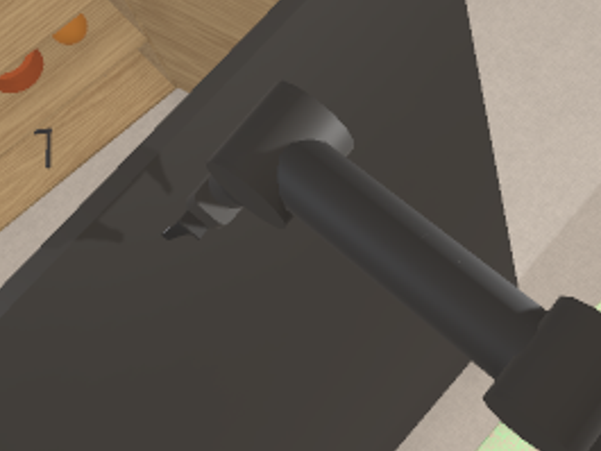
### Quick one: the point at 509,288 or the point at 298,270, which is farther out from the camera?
the point at 298,270

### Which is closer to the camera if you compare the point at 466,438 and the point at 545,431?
the point at 545,431

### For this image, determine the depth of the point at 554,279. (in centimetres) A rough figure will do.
253 centimetres

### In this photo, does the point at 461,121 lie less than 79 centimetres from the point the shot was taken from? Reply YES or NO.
NO

